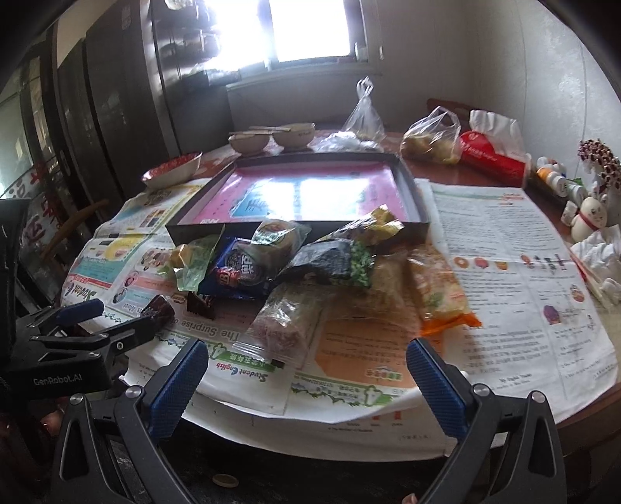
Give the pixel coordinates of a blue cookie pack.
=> (x=236, y=271)
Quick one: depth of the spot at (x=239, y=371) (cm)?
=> 16.0
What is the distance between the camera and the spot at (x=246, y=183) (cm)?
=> 38.6
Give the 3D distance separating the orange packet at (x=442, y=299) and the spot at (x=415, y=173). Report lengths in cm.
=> 32.5
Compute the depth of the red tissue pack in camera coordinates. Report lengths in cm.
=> 35.0
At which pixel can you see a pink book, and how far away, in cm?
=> not found
